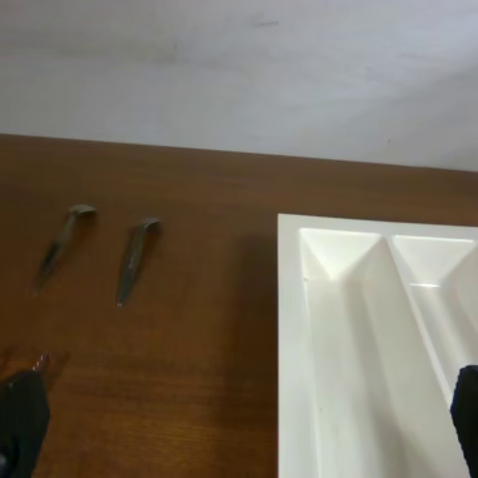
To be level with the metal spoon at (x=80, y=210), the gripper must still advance 35.2 cm.
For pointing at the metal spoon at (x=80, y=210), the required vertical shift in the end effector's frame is down.
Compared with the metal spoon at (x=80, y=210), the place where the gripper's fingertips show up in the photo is lower.
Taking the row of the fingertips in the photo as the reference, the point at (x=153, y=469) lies below it.
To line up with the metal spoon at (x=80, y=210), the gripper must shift left.
